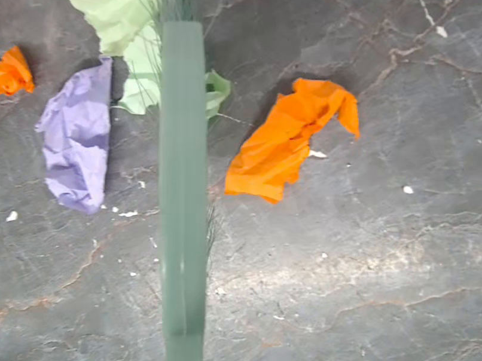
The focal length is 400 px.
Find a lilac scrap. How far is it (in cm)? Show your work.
Location: (73, 124)
Endpoints: (66, 206), (77, 72)
Size in the image = sqrt((77 - 66)**2 + (206 - 72)**2) = 134 px
Physical size ~ 8.6 cm
Depth = focal length * physical size / size in the image = 400 * 8.6 / 134 = 25.7 cm
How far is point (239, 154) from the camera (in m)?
0.238
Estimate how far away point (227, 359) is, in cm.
27.4
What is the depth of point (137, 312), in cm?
29.0
